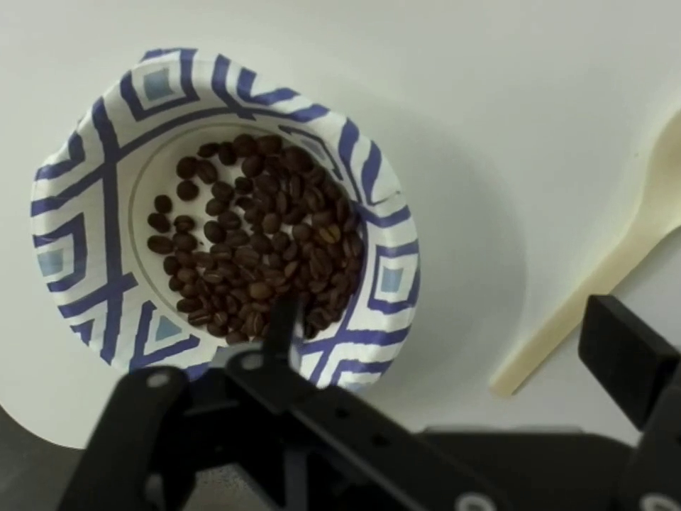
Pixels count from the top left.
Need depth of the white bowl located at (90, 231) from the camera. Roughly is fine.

21 centimetres

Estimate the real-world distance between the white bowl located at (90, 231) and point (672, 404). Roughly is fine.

20 centimetres

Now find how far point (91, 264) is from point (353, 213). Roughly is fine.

11 centimetres

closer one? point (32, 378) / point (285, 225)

point (285, 225)

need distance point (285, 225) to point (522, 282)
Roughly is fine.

10 centimetres

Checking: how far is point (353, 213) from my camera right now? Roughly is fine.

20 centimetres

